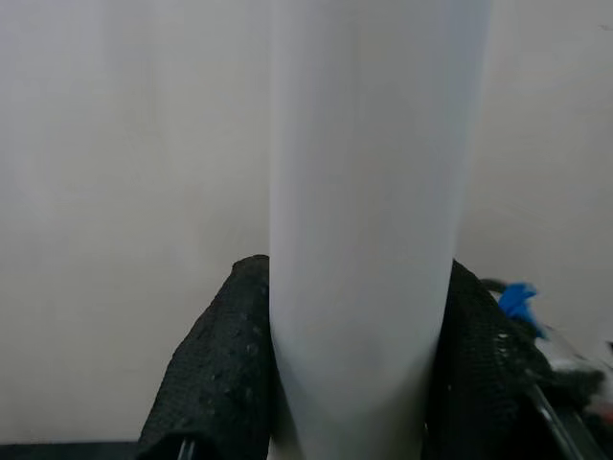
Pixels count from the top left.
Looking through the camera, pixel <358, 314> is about 2.4in away.
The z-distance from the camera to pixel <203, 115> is 12.8in.
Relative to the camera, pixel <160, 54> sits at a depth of 12.2in.
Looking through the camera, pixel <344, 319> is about 2.4in away.
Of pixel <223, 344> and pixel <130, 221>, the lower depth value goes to pixel <223, 344>.
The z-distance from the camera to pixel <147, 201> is 13.9in.
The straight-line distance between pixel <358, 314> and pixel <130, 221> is 13.6in.
